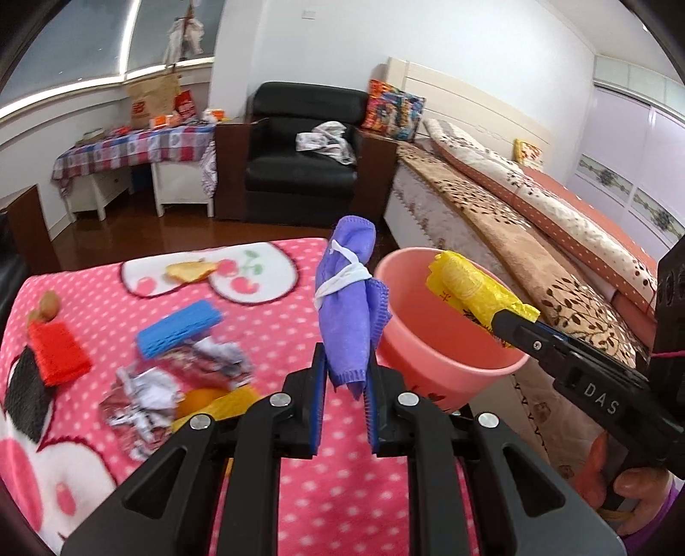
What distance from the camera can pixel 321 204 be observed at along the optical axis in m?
1.287

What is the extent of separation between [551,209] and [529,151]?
1615 mm

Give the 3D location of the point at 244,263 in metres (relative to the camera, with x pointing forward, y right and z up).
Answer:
(0.317, -0.125, 0.024)

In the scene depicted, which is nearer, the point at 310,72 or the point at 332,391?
the point at 332,391

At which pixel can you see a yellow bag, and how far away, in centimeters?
(471, 291), 17.0 centimeters

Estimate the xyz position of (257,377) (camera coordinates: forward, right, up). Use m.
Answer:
(0.215, -0.076, -0.084)

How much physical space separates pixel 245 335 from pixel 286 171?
1099mm

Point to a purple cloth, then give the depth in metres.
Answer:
[346, 308], 0.117 metres

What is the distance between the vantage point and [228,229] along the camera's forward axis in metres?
1.269

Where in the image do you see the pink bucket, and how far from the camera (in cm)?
(410, 342), 23.1 cm

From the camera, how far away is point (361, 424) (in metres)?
0.195

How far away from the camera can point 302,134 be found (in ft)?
4.151

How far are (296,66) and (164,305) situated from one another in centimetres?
187.5

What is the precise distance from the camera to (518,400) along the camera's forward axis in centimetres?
45.1

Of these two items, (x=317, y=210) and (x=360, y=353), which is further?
(x=317, y=210)

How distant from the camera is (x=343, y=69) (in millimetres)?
1395

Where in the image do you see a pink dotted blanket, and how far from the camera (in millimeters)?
[334,492], 147 millimeters

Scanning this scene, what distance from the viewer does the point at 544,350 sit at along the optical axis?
4.35 inches

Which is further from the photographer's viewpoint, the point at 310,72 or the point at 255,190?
the point at 310,72

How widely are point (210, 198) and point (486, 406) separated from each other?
4.690ft

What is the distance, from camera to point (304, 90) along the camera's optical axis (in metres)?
1.340
